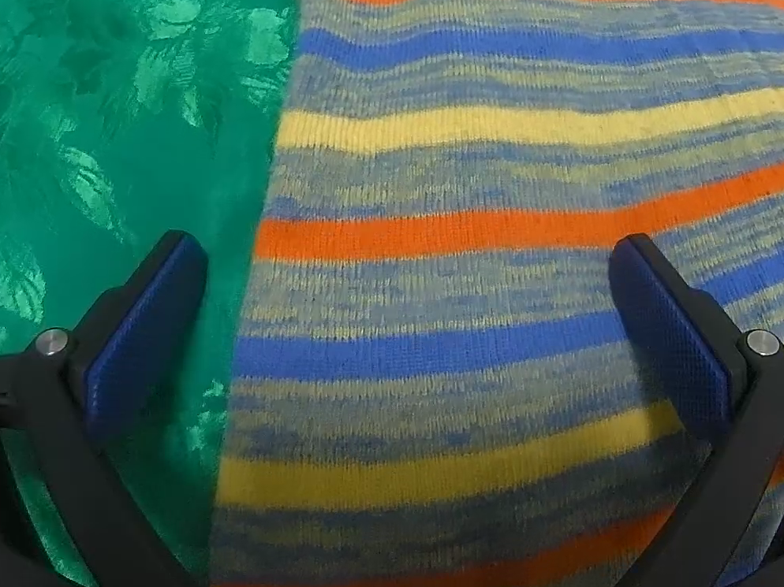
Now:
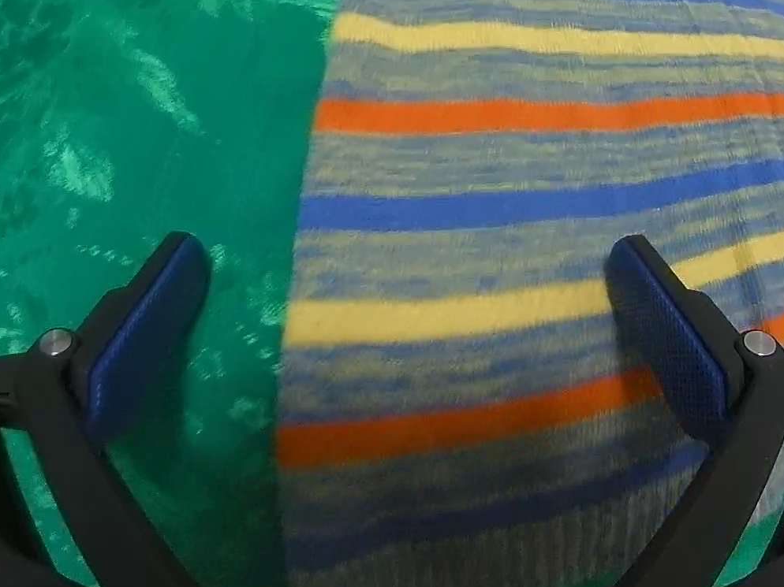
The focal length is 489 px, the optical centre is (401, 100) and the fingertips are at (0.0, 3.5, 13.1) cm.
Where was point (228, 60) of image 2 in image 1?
[167, 164]
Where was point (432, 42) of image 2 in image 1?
[400, 138]
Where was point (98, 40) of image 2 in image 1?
[34, 132]
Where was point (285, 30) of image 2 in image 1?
[230, 126]
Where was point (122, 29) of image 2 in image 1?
[59, 120]
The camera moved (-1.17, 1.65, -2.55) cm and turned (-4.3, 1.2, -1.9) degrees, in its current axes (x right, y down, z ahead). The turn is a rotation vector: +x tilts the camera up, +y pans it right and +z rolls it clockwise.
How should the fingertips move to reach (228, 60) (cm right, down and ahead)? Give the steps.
Match in image 1: (167, 164)
Lens distortion: too large to triangulate
Depth ~ 13.9 cm
Right of the camera ~ -5.2 cm
Down from the camera ~ -1.2 cm
From the fingertips = (right, down, depth) - fingertips = (-5.2, -1.2, 13.9) - (0.0, 3.5, 13.1) = (-5.2, -4.7, 0.8) cm
If I closed now, would that point be between the fingertips? no
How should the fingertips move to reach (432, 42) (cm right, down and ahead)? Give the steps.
Match in image 1: (400, 138)
Lens distortion: small
With the camera's turn undone = (400, 138) rotated by (4.3, -1.2, 1.9) degrees = (389, 101)
Parallax in y = 101 - 42 = 59 px
Pixels from centre = 101 - 100 = 1 px
Depth = (focal length * move down - pixels from centre * move ahead) / parallax = (489 * 1.65 - 1 * (-2.55)) / 59 = (806.85 - (-2.55)) / 59 = 809.4 / 59 = 13.7 cm
Right of the camera = (x - centre x) * depth / focal length = (432 - 401) * 13.7 / 489 = 0.9 cm
Down from the camera = (y - centre y) * depth / focal length = (42 - 100) * 13.7 / 489 = -1.6 cm
From the fingertips = (right, down, depth) - fingertips = (0.9, -1.6, 13.7) - (0.0, 3.5, 13.1) = (0.9, -5.1, 0.6) cm
If I closed now, would that point be between the fingertips? no
